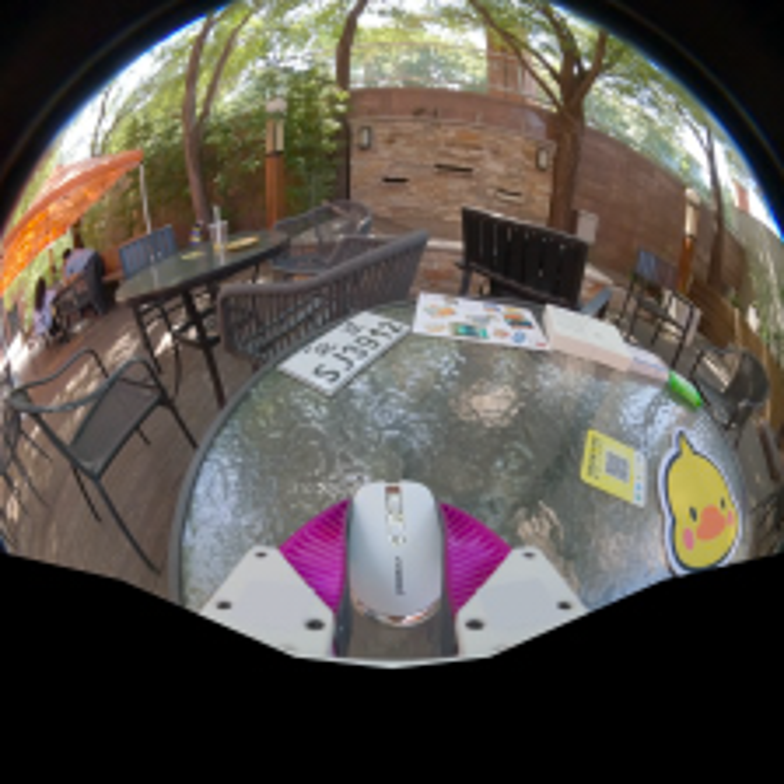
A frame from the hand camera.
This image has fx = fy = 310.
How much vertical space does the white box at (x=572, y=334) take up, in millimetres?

30

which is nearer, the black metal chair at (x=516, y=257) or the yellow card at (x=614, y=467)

yellow card

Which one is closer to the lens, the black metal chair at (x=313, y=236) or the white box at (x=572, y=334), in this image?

white box

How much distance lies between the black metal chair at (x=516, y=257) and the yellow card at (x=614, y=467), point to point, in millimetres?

838

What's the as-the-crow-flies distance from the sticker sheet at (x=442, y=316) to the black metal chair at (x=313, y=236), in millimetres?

1972

